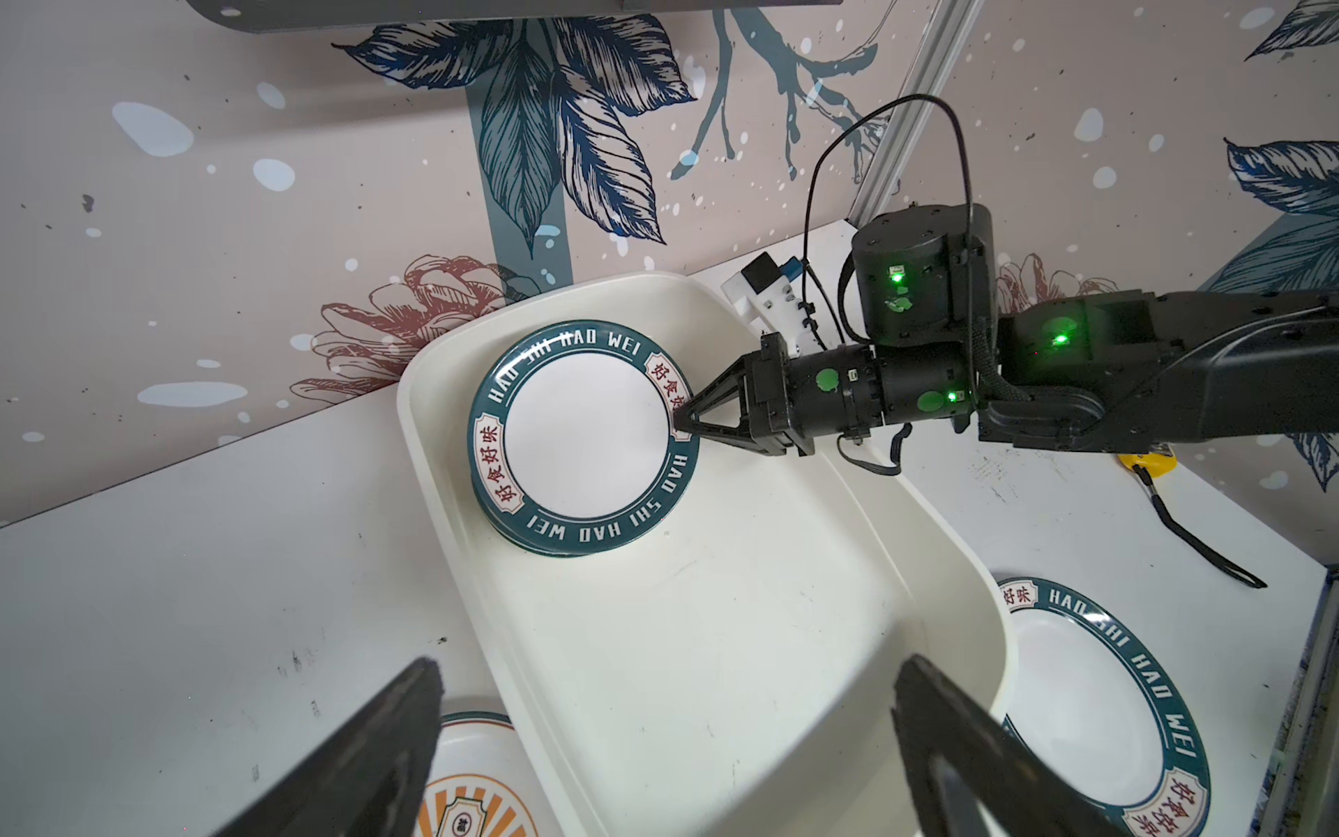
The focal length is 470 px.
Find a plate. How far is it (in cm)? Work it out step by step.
Pixel: (583, 463)
Edges: (562, 323), (599, 551)
Apparent size = sqrt((599 - 562)^2 + (551 - 323)^2) = 231 px
Actual size ≈ 18.7 cm
Depth = focal length * actual size / apparent size = 470 * 18.7 / 231 = 38.0 cm
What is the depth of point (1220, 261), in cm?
52.4
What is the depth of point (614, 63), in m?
0.448
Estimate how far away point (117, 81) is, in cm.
27.7
